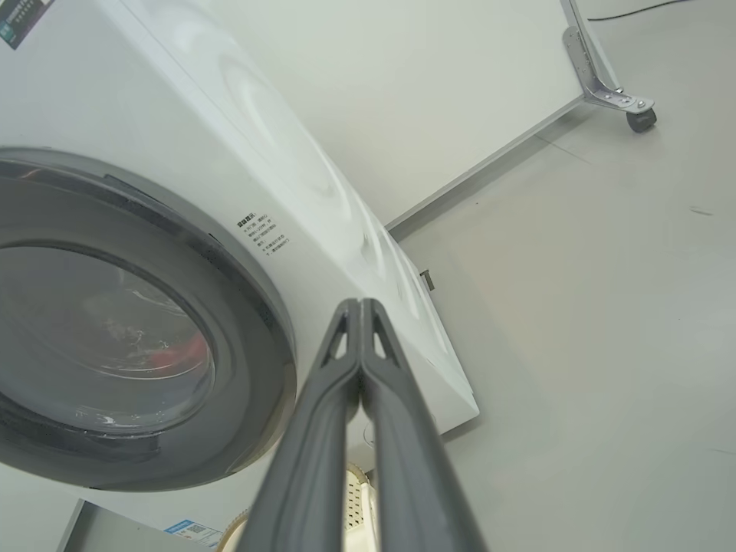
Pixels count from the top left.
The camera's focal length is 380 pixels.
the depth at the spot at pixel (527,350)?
63.0cm
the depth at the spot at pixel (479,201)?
103.0cm
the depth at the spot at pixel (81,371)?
48.6cm
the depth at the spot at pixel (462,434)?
58.6cm
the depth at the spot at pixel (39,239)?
31.2cm
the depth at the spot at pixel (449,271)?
89.4cm
